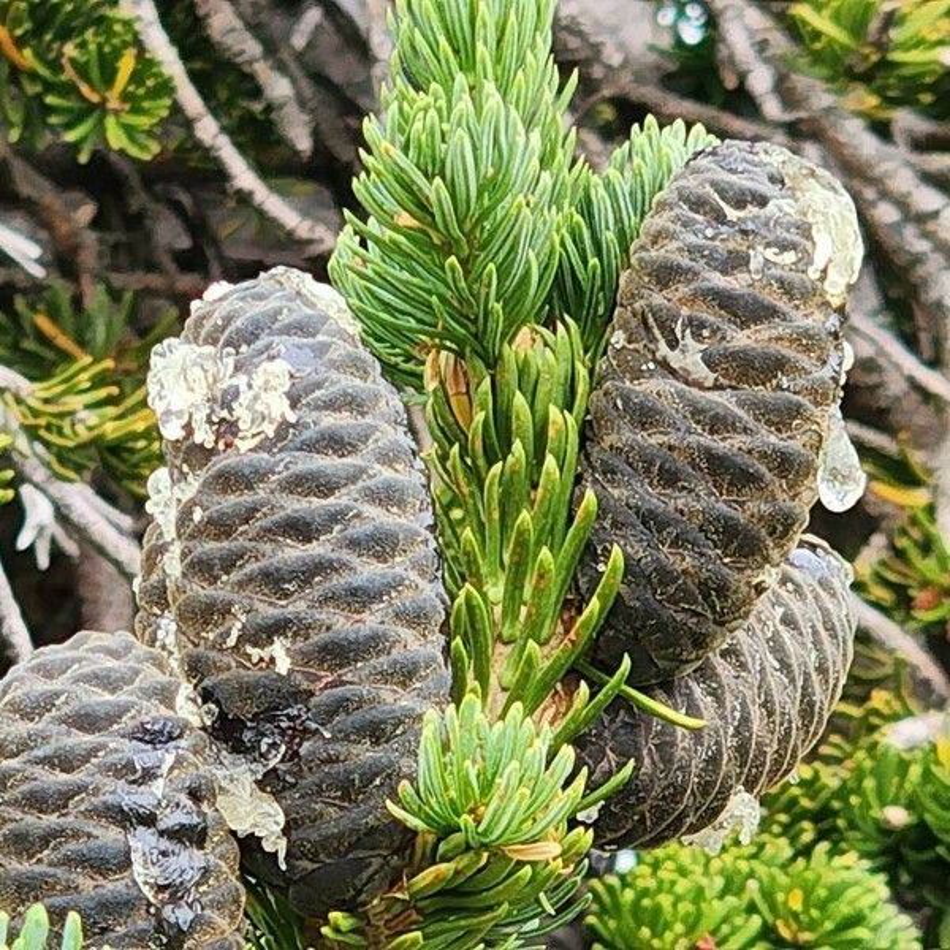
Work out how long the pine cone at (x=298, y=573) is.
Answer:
about 82 millimeters
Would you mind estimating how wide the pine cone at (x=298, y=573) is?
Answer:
about 39 millimeters
